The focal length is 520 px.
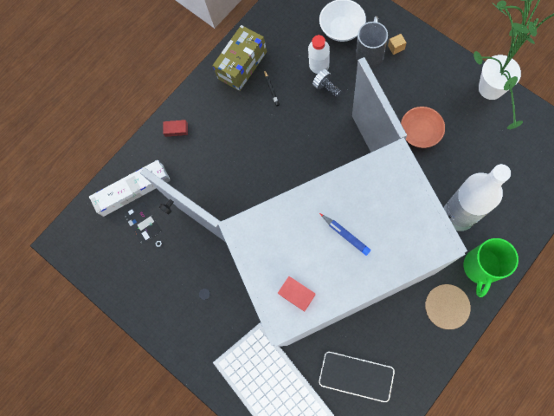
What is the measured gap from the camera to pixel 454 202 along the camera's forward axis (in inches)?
41.41

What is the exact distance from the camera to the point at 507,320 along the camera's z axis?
1762mm

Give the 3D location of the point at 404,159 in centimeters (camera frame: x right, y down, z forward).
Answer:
(23.2, -8.7, 93.3)

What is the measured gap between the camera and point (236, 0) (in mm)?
2155

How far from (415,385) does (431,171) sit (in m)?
0.48

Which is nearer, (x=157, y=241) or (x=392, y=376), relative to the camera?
(x=392, y=376)

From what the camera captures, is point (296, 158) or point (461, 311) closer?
point (461, 311)

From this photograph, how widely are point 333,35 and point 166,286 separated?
0.73 meters

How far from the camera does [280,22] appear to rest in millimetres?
1326

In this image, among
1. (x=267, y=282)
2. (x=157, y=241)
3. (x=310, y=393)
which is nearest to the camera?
(x=267, y=282)

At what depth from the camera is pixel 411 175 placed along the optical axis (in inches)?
36.39

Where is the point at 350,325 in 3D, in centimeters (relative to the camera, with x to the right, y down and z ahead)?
(15.9, 25.5, 112.0)

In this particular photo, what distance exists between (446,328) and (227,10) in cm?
160.2

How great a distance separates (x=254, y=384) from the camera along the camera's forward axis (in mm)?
1093

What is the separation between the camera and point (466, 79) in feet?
4.07

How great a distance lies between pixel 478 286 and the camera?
108.6cm

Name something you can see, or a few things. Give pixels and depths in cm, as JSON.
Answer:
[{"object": "block", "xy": [175, 128], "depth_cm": 125.7}, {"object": "bowl", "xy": [423, 126], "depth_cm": 121.5}, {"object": "box", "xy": [126, 190], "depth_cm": 120.7}, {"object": "bottle", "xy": [318, 55], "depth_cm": 120.4}]

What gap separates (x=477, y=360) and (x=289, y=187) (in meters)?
1.01
